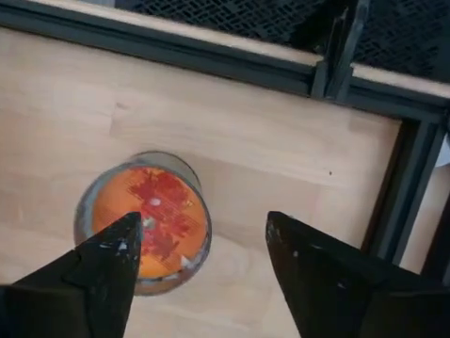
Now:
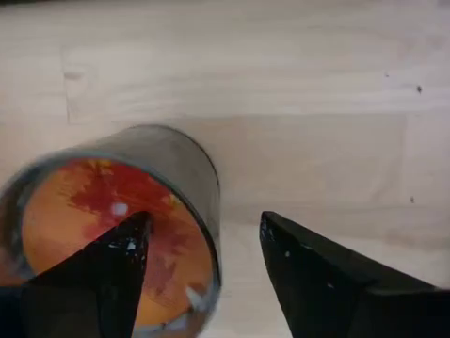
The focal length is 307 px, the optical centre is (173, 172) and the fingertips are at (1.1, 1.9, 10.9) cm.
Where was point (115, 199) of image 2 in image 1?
[154, 195]
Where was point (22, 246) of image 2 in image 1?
[89, 210]
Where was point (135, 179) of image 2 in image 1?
[169, 186]
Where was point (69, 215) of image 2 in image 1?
[125, 197]
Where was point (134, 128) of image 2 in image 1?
[157, 152]
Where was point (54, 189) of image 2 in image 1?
[122, 180]
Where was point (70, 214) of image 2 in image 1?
[126, 197]
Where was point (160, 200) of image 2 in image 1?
[181, 202]
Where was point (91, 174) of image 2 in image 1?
[146, 177]
